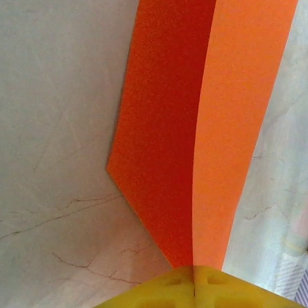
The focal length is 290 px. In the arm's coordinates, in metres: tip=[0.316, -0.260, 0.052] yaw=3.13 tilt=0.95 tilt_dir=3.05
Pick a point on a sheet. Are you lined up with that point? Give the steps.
Sheet: pixel (181, 128)
Where the gripper would land if it went straight down: (125, 241)
Error right in the picture ~ 0.004 m
Error up in the picture ~ 0.050 m
Picture right, in the arm's axes = (cos(yaw), sin(yaw)) = (cos(3.13), sin(3.13)) = (-1.000, 0.012)
Picture up, in the arm's axes = (-sin(yaw), cos(yaw)) = (-0.012, -1.000)
Move = error right * picture right + error up * picture up = 0.004 * (-1.000, 0.012) + 0.050 * (-0.012, -1.000) = (-0.005, -0.050) m
Goal = tip + move = (0.316, -0.260) + (-0.005, -0.050) = (0.311, -0.310) m
Distance to move = sqrt((-0.005)**2 + (-0.050)**2) = 0.050 m
Lined up (within 0.02 m)? 0.050 >= 0.02, so no
